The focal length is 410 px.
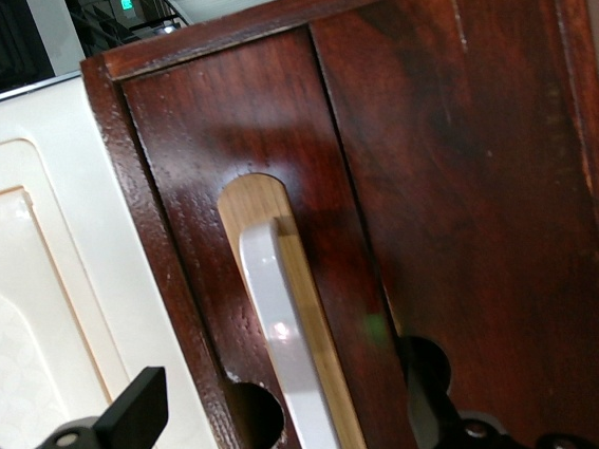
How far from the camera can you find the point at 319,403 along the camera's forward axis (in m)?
0.159

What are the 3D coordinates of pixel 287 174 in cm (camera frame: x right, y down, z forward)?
(-0.5, -2.1, 17.6)

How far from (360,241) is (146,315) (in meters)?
0.103

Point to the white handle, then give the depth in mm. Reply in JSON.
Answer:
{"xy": [285, 372], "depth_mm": 156}

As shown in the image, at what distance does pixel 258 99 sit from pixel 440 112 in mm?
77

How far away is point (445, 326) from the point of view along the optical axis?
18.5 cm

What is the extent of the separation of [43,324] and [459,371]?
192 millimetres

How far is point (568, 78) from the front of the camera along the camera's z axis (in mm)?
167

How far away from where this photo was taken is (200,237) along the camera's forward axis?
182mm

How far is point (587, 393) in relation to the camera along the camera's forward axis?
0.190 m

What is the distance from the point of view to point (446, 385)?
19.0cm

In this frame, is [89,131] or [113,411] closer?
[113,411]

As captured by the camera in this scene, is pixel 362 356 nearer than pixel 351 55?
No

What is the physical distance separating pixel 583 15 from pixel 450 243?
109 mm

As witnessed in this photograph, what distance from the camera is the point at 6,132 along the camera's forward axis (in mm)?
175

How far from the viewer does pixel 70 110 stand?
0.174 metres

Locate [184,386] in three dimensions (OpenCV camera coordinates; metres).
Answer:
(-0.054, 0.076, 0.195)

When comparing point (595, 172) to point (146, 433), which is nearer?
point (146, 433)
